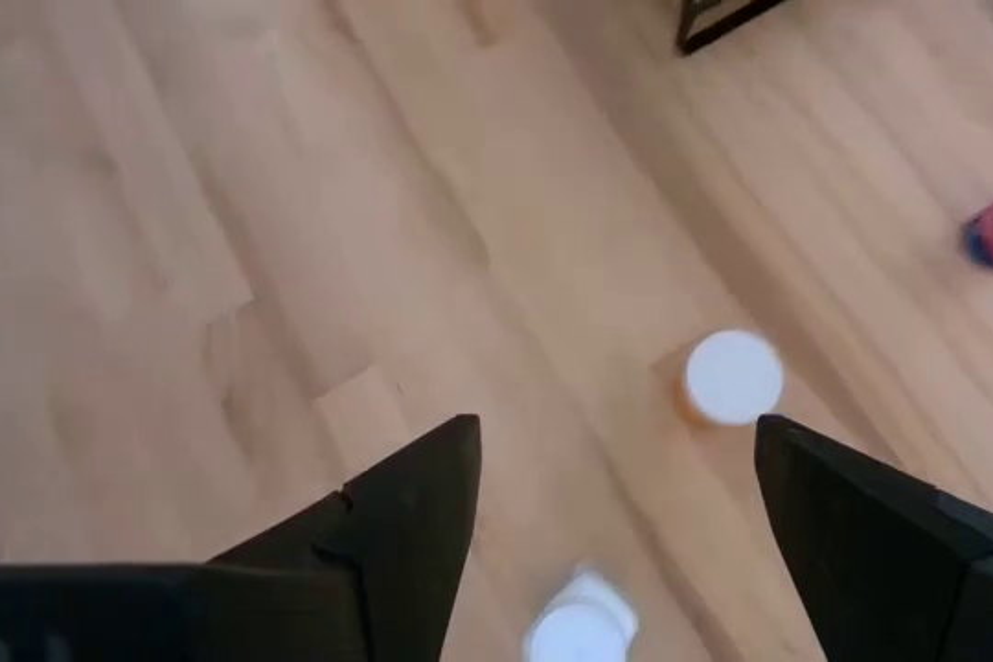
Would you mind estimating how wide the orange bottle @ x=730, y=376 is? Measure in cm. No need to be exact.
5 centimetres.
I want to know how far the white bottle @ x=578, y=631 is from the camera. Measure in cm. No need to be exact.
24 centimetres.
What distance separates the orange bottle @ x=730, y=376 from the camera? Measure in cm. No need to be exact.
28 centimetres.
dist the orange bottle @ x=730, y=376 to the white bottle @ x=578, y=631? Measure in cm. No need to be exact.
13 centimetres.
